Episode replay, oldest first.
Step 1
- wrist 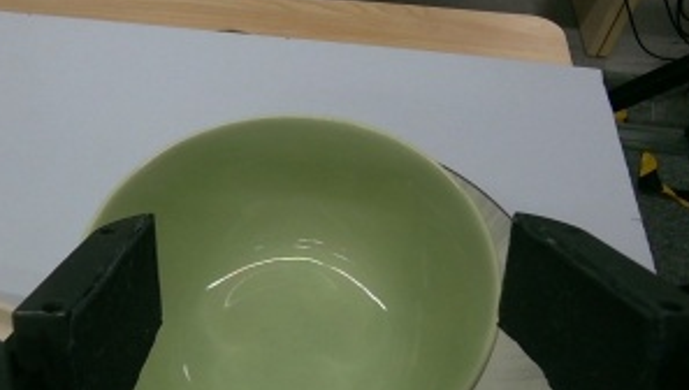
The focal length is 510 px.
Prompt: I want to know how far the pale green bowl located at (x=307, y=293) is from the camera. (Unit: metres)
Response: Around 0.196 meters.

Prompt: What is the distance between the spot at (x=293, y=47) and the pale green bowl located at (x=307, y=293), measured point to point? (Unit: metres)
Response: ~0.196 meters

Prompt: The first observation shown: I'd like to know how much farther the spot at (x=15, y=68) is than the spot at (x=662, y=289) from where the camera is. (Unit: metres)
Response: Estimated 0.235 meters.

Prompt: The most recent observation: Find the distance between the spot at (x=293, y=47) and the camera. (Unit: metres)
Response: Close to 0.336 meters.

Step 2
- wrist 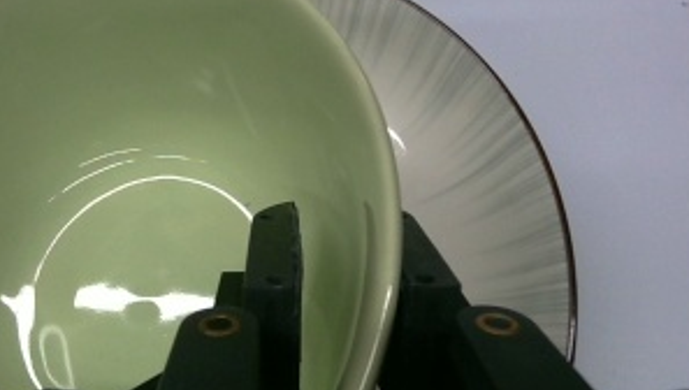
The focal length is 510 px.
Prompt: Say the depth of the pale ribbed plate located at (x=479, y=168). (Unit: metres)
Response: Estimated at 0.127 meters.

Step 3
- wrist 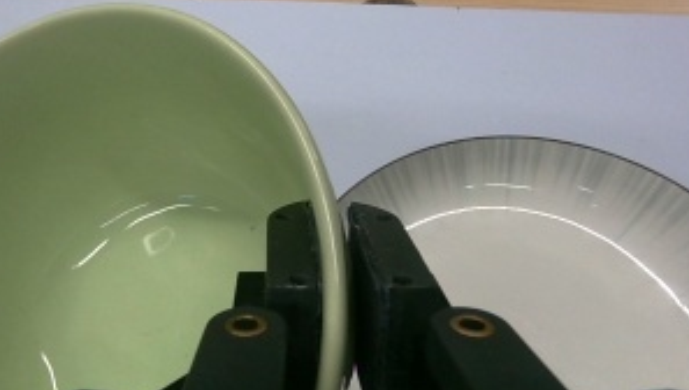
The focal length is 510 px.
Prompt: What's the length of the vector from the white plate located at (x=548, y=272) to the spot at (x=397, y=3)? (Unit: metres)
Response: Estimated: 0.227 meters.

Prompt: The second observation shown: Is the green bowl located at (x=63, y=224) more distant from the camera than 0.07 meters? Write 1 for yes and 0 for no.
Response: 1

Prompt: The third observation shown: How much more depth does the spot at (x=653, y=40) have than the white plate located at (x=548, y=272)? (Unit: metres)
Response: It's 0.072 meters deeper.

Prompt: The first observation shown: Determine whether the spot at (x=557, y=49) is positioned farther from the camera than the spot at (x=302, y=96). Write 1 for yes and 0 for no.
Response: 1

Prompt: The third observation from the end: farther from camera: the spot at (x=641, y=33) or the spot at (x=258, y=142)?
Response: The spot at (x=641, y=33), it's more distant.

